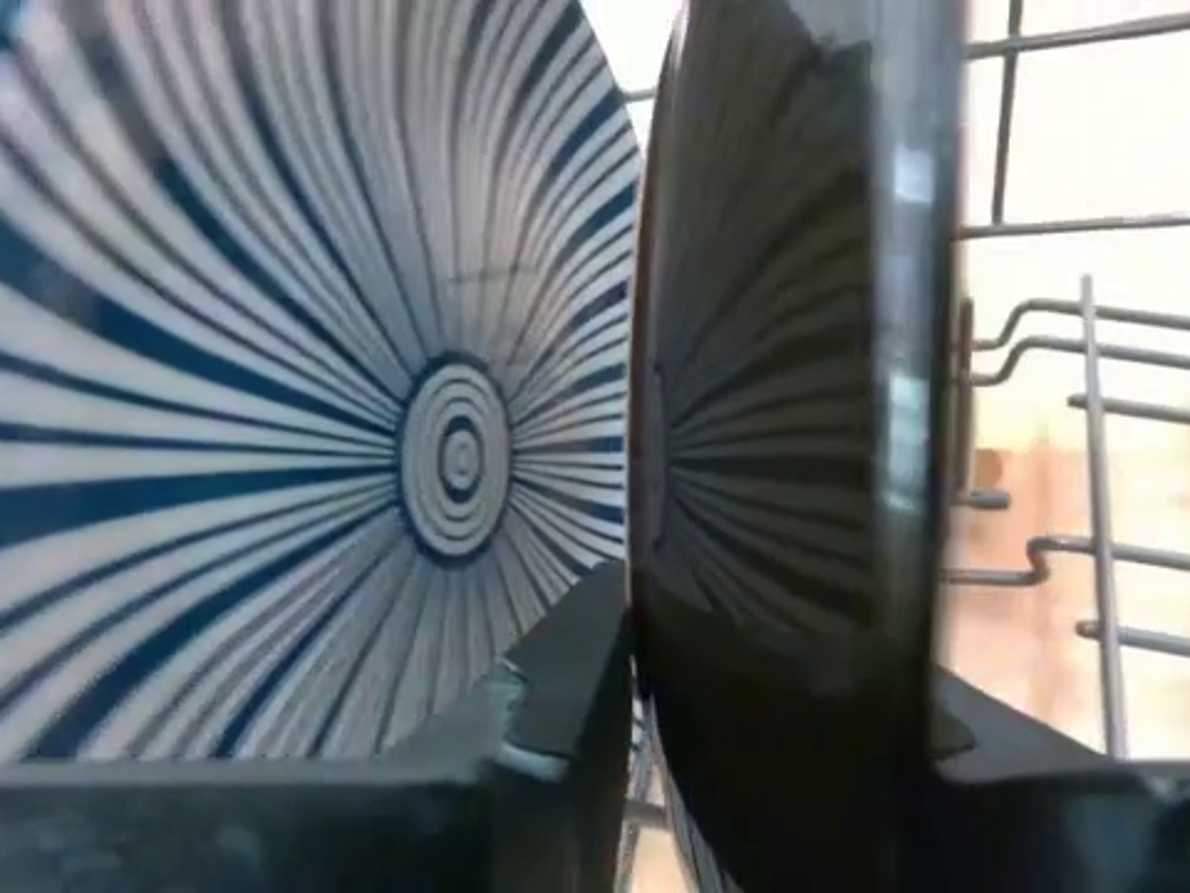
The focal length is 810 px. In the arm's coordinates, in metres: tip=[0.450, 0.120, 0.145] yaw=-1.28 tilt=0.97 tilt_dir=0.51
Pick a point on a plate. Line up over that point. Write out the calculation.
Plate: at (229, 164)
Spot straight below the gripper: (694, 595)
Gap right in the picture ≈ -0.046 m
Gap up in the picture ≈ 0.043 m
Picture right, in the arm's axes = (cos(yaw), sin(yaw)) = (cos(-1.28), sin(-1.28)) = (0.287, -0.958)
Picture up, in the arm's axes = (-sin(yaw), cos(yaw)) = (0.958, 0.287)
Move = gap right * picture right + gap up * picture up = -0.046 * (0.287, -0.958) + 0.043 * (0.958, 0.287) = (0.028, 0.056) m
New position = tip + move = (0.450, 0.120) + (0.028, 0.056) = (0.478, 0.176) m
Distance to move = sqrt(0.028^2 + 0.056^2) = 0.063 m
Lined up already (within 0.02 m)? 0.063 >= 0.02, so no
